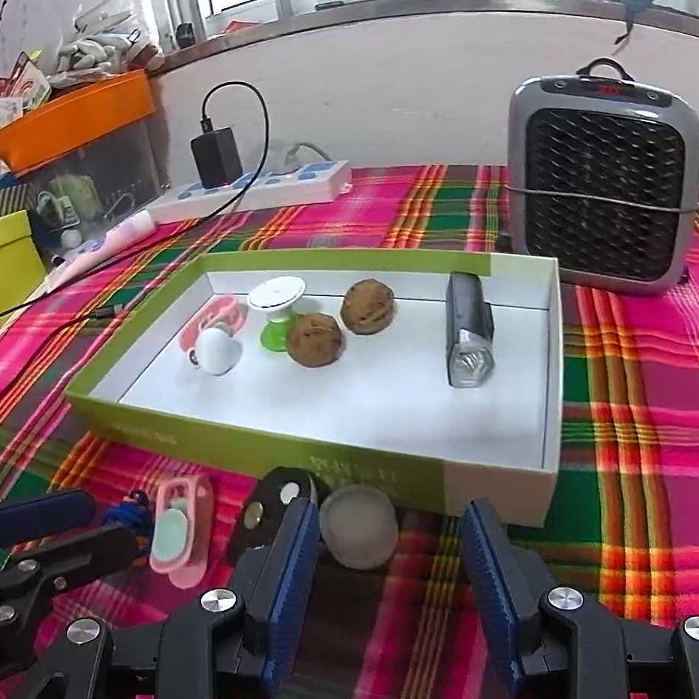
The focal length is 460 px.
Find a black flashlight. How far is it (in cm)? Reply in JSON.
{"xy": [469, 331], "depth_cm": 20.9}
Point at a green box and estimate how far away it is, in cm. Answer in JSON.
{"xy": [270, 451], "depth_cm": 17.6}
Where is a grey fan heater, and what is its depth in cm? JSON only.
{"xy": [605, 187], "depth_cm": 22.1}
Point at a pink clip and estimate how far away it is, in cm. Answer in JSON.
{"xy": [179, 530], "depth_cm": 15.6}
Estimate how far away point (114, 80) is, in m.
0.433
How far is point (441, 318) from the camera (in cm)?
26.5
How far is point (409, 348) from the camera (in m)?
0.248
